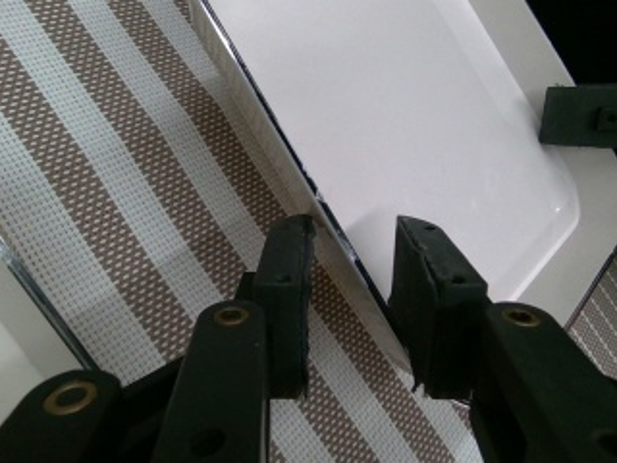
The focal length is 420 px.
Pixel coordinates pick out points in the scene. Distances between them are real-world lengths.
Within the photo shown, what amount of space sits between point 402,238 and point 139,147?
0.09 m

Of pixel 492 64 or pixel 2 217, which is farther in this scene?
pixel 492 64

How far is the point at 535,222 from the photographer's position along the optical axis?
17.2 centimetres

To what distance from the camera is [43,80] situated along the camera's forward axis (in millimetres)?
122

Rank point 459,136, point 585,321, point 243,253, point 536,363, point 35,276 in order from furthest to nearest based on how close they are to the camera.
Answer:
point 585,321, point 459,136, point 243,253, point 35,276, point 536,363

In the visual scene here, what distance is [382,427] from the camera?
13.1 centimetres

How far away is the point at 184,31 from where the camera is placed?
0.15m

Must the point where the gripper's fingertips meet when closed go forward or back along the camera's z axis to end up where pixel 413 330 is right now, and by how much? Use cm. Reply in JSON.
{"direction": "back", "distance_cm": 3.0}

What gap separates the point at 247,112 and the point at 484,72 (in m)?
0.12

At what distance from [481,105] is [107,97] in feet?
0.47

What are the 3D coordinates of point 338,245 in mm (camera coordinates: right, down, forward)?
(7, 3, 95)

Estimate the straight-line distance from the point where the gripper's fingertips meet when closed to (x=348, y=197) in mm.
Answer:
21

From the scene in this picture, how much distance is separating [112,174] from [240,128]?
4.5 cm

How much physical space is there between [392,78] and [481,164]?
5.0 centimetres

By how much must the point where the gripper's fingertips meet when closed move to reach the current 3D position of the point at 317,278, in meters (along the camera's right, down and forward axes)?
(-0.009, 0.008, 0.026)

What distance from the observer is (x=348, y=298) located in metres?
0.12

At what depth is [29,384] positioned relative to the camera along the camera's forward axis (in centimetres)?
9.8

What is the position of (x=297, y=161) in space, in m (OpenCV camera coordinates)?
(-0.002, -0.016, 0.093)

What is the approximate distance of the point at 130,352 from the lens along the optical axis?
10.9 cm

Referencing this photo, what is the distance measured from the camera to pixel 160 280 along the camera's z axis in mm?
118

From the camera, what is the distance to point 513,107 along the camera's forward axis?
0.18m

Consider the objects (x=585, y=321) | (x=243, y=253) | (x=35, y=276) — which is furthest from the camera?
(x=585, y=321)

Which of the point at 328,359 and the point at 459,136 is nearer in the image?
the point at 328,359

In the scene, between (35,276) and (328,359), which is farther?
(328,359)

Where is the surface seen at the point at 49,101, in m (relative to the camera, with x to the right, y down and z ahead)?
(-0.074, -0.037, 0.121)

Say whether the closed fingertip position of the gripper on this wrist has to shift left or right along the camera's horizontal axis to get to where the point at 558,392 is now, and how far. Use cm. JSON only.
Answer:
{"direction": "right", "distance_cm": 1.9}

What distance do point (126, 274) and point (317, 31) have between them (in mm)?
99
